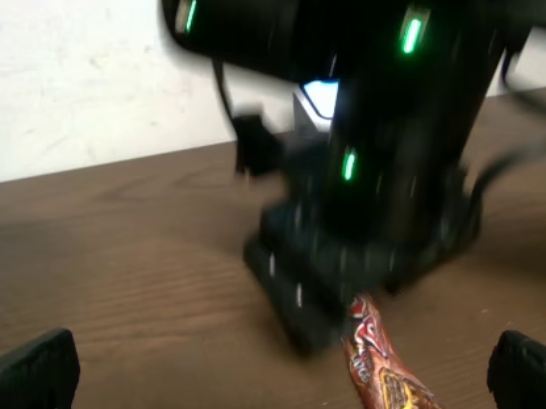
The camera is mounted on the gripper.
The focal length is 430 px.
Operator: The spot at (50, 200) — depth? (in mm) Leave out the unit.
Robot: 510
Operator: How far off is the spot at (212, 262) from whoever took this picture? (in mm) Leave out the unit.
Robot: 392
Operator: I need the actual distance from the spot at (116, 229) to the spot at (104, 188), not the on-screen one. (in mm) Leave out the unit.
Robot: 101
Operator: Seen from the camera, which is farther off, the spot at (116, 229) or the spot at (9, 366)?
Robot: spot at (116, 229)
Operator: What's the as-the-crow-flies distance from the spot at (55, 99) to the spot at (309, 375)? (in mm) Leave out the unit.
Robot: 459
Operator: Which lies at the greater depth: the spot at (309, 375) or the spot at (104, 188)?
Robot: spot at (104, 188)
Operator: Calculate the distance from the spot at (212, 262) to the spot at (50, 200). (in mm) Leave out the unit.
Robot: 247
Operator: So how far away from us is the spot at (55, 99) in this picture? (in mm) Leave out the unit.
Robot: 535
